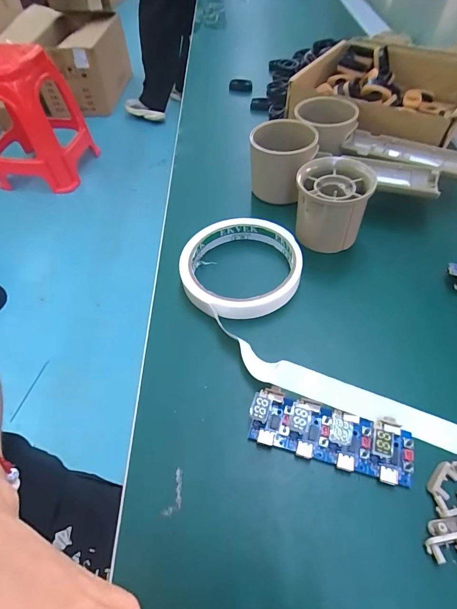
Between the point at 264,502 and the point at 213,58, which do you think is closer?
the point at 264,502

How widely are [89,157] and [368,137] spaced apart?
1548mm

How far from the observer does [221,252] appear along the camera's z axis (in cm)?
30.0

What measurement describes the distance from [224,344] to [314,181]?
0.471ft

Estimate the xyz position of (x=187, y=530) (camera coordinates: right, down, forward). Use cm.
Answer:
(-2.0, 11.3, 17.5)

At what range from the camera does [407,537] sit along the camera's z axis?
0.554 feet

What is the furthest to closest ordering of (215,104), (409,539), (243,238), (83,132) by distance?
(83,132)
(215,104)
(243,238)
(409,539)

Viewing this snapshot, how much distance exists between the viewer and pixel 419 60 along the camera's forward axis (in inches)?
14.80

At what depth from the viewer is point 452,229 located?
0.30 meters

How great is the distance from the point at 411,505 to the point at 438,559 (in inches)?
0.91

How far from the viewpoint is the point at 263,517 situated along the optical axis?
0.577ft

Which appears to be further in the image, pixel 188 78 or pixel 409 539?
pixel 188 78

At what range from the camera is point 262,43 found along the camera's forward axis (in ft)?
2.14

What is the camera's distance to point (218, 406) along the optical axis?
0.21 metres

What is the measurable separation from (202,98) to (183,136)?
5.06 inches

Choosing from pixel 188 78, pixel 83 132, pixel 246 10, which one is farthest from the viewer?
pixel 83 132

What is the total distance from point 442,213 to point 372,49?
9.15 inches

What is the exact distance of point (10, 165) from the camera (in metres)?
1.38

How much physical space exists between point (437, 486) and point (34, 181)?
1.64 meters

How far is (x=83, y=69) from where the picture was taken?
163.6 centimetres

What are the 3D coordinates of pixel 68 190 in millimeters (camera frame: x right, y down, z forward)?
(-660, -473, 1442)

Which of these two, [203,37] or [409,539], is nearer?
[409,539]

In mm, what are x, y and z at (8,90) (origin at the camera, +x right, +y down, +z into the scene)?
(-750, -732, 1192)
